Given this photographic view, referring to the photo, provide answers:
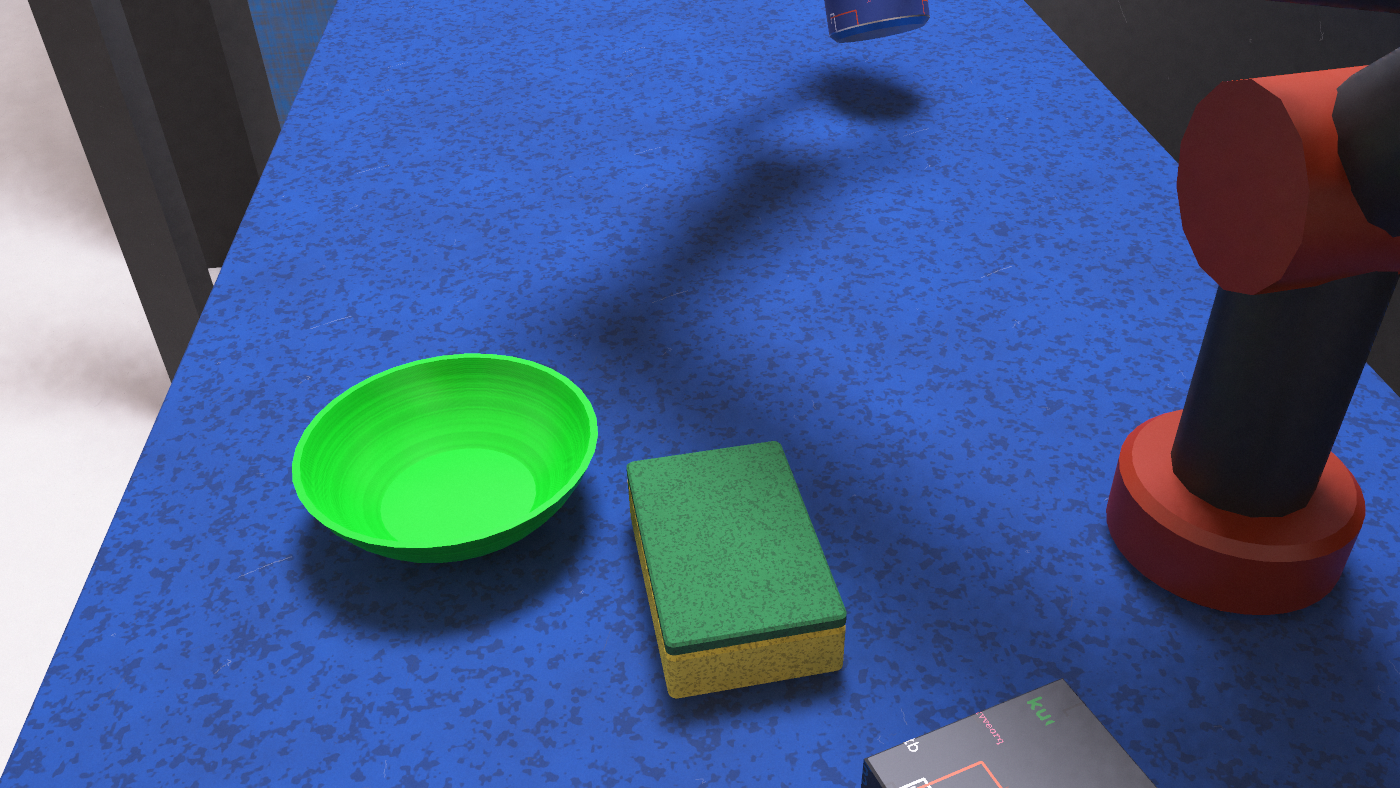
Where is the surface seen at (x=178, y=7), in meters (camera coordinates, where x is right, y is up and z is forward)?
(-0.865, 0.641, 1.943)

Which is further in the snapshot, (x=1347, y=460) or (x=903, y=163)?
(x=903, y=163)

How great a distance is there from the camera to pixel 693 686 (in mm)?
400

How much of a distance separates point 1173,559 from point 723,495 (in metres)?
0.165

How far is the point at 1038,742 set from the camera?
35.4cm

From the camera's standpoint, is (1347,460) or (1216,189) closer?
(1216,189)

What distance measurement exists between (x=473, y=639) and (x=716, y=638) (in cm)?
9.7

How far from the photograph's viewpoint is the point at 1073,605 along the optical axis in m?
0.434

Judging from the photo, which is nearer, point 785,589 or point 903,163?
point 785,589

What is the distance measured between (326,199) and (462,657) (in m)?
0.380

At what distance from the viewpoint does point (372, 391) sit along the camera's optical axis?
498 millimetres

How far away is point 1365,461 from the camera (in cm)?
49.3

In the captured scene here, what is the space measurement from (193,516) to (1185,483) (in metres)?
0.392

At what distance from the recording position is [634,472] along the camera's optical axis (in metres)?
0.455

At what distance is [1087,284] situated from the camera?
608 mm

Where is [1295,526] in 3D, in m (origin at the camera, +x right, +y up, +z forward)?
(0.210, -0.047, 0.414)

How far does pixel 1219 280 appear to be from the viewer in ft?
1.228

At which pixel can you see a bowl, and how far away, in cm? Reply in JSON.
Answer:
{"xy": [446, 456], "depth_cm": 50.5}
